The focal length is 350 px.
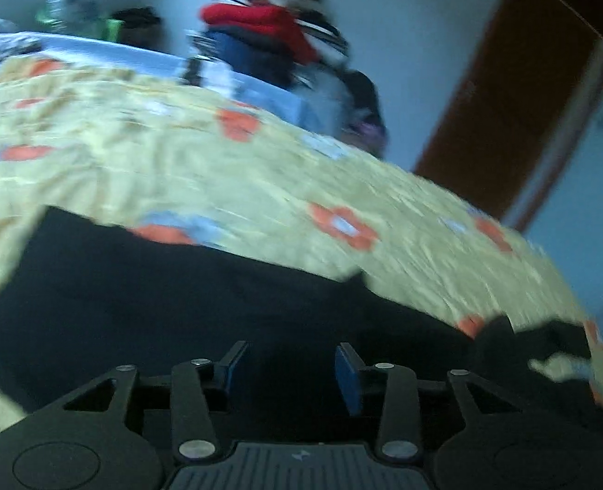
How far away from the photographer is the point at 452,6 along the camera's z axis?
5.887 feet

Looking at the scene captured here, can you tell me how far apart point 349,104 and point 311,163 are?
5.143 ft

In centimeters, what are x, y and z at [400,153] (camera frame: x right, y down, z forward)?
(73.6, -68.8, 243.6)

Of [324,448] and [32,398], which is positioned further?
[32,398]

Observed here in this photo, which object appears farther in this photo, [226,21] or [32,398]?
[226,21]

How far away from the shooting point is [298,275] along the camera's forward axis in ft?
0.956

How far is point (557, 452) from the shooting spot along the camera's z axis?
0.148 ft

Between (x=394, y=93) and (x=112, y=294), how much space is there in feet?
7.976

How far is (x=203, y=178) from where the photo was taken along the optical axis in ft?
1.323

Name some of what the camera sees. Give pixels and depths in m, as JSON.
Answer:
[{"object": "black pants", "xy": [175, 291], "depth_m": 0.230}, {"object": "yellow flowered bedspread", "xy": [128, 176], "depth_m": 0.349}, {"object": "brown door", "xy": [522, 97], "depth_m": 1.945}]

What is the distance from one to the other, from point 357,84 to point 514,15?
4.393ft

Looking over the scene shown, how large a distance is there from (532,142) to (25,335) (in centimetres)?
283.4

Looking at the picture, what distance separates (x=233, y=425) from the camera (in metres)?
0.173

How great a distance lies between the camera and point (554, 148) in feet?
6.339

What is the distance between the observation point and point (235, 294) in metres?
0.249

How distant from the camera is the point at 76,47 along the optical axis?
897 millimetres

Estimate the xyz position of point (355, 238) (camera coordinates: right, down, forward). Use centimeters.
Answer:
(6.6, -0.9, 42.2)

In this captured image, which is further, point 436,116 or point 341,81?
point 436,116
